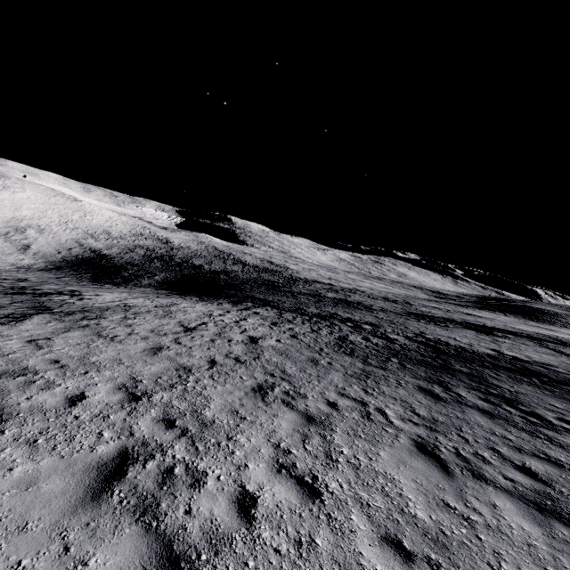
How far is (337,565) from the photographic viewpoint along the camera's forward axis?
3.26 metres

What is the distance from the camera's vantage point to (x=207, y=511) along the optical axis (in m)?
3.64

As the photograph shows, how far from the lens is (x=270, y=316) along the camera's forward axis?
22344 millimetres

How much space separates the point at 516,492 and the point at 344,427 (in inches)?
124

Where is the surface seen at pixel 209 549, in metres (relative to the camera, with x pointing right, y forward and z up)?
(-0.84, 3.17, -2.94)

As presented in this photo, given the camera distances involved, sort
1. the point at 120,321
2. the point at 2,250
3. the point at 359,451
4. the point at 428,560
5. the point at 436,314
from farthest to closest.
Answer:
the point at 2,250
the point at 436,314
the point at 120,321
the point at 359,451
the point at 428,560

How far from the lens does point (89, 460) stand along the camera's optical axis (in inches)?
163

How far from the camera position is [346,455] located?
5.43m

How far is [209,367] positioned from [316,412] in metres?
3.71

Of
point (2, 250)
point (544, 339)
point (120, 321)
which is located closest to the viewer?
point (120, 321)

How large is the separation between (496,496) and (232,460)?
458 cm

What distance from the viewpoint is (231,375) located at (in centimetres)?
853

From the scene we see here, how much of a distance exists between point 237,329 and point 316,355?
5152 mm

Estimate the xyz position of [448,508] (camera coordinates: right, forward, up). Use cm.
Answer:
(255, 445, -349)

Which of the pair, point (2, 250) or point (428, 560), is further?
point (2, 250)

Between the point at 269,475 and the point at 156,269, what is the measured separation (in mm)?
69013

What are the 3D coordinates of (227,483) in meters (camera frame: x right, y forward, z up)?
(-0.84, 4.19, -2.91)

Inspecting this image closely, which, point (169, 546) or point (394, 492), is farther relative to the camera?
point (394, 492)

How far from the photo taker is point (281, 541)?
11.2 feet

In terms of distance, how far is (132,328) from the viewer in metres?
12.2

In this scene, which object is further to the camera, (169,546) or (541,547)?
(541,547)

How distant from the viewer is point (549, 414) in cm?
890

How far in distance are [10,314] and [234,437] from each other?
37.7 feet
